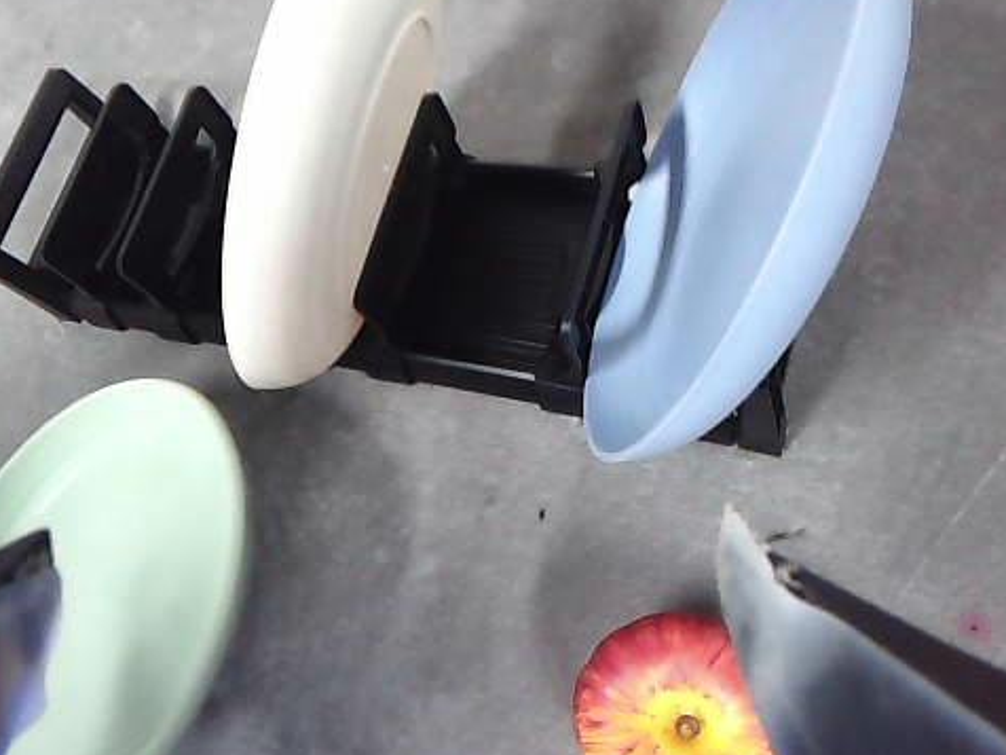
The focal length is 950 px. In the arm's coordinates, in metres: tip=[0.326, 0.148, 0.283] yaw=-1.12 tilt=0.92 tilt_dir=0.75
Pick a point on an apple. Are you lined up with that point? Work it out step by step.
Apple: pixel (677, 726)
Spot straight below the gripper: (623, 741)
Gap right in the image ≈ 0.016 m
Gap up in the image ≈ 0.004 m
Image right, in the arm's axes = (cos(yaw), sin(yaw)) = (cos(-1.12), sin(-1.12)) = (0.436, -0.900)
Image up, in the arm's axes = (-sin(yaw), cos(yaw)) = (0.900, 0.436)
Move = gap right × image right + gap up × image up = 0.016 × (0.436, -0.900) + 0.004 × (0.900, 0.436) = (0.011, -0.013) m
Target = tip + move = (0.326, 0.148) + (0.011, -0.013) = (0.337, 0.135) m
Length of the move = √(0.011² + (-0.013)²) = 0.017 m
Lined up (within 0.02 m)? 0.017 < 0.02, so yes
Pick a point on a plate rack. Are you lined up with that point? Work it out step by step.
Plate rack: pixel (489, 259)
Spot straight below the gripper: (623, 741)
Gap right in the image ≈ -0.047 m
Gap up in the image ≈ 0.223 m
Image right, in the arm's axes = (cos(yaw), sin(yaw)) = (cos(-1.12), sin(-1.12)) = (0.436, -0.900)
Image up, in the arm's axes = (-sin(yaw), cos(yaw)) = (0.900, 0.436)
Move = gap right × image right + gap up × image up = -0.047 × (0.436, -0.900) + 0.223 × (0.900, 0.436) = (0.180, 0.140) m
Target = tip + move = (0.326, 0.148) + (0.180, 0.140) = (0.506, 0.288) m
Length of the move = √(0.180² + 0.140²) = 0.228 m
Lined up (within 0.02 m)? 0.228 ≥ 0.02, so no
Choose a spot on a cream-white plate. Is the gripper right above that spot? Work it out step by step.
Cream-white plate: pixel (330, 132)
Spot straight below the gripper: (623, 741)
Gap right in the image ≈ -0.058 m
Gap up in the image ≈ 0.172 m
Image right, in the arm's axes = (cos(yaw), sin(yaw)) = (cos(-1.12), sin(-1.12)) = (0.436, -0.900)
Image up, in the arm's axes = (-sin(yaw), cos(yaw)) = (0.900, 0.436)
Move = gap right × image right + gap up × image up = -0.058 × (0.436, -0.900) + 0.172 × (0.900, 0.436) = (0.130, 0.127) m
Target = tip + move = (0.326, 0.148) + (0.130, 0.127) = (0.456, 0.275) m
Length of the move = √(0.130² + 0.127²) = 0.182 m
Lined up (within 0.02 m)? 0.182 ≥ 0.02, so no
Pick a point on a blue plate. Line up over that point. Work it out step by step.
Blue plate: pixel (753, 187)
Spot straight below the gripper: (623, 741)
Gap right in the image ≈ 0.069 m
Gap up in the image ≈ 0.184 m
Image right, in the arm's axes = (cos(yaw), sin(yaw)) = (cos(-1.12), sin(-1.12)) = (0.436, -0.900)
Image up, in the arm's axes = (-sin(yaw), cos(yaw)) = (0.900, 0.436)
Move = gap right × image right + gap up × image up = 0.069 × (0.436, -0.900) + 0.184 × (0.900, 0.436) = (0.196, 0.018) m
Target = tip + move = (0.326, 0.148) + (0.196, 0.018) = (0.522, 0.166) m
Length of the move = √(0.196² + 0.018²) = 0.197 m
Already lined up (within 0.02 m)? 0.197 ≥ 0.02, so no
